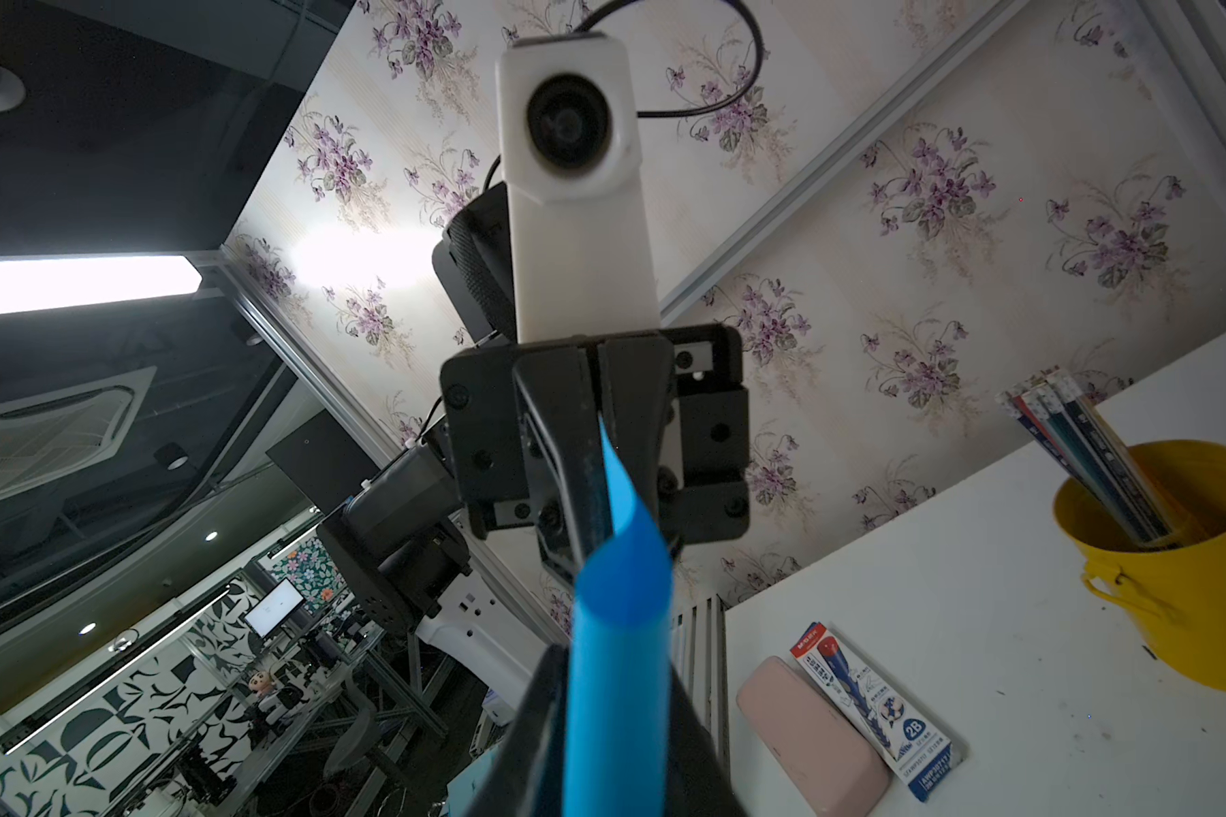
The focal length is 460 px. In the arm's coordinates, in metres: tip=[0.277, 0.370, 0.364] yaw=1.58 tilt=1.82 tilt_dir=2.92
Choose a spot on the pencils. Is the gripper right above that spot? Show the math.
Pencils: at (1083, 453)
Spot straight below the gripper: below the image
Error right in the image ≈ 0.245 m
Error up in the image ≈ 0.214 m
Image right, in the arm's axes = (cos(yaw), sin(yaw)) = (cos(1.58), sin(1.58)) = (-0.009, 1.000)
Image up, in the arm's axes = (-sin(yaw), cos(yaw)) = (-1.000, -0.009)
Move = error right × image right + error up × image up = 0.245 × (-0.009, 1.000) + 0.214 × (-1.000, -0.009) = (-0.216, 0.243) m
New position = tip + move = (0.277, 0.370) + (-0.216, 0.243) = (0.061, 0.613) m
Length of the move = √((-0.216)² + 0.243²) = 0.325 m
Lined up (within 0.02 m)? 0.325 ≥ 0.02, so no
